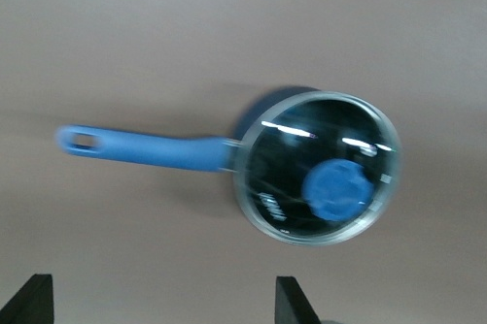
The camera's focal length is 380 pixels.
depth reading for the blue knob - 347 mm
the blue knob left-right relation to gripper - right
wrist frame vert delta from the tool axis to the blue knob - 1 mm up
